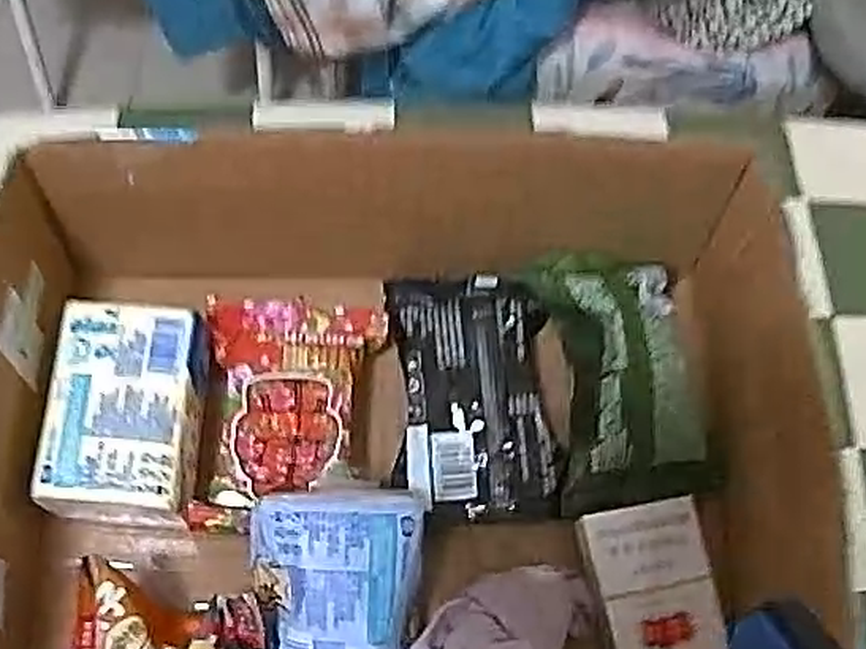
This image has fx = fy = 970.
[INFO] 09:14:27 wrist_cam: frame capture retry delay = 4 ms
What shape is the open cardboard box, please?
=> Rectangular
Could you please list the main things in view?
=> Cardboard box, snack-style packets, small cartons, cloth, checkered floor
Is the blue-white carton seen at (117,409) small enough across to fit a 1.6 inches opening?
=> no
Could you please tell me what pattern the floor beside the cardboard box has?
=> Green and white checks
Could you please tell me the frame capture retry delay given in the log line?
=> 4 ms
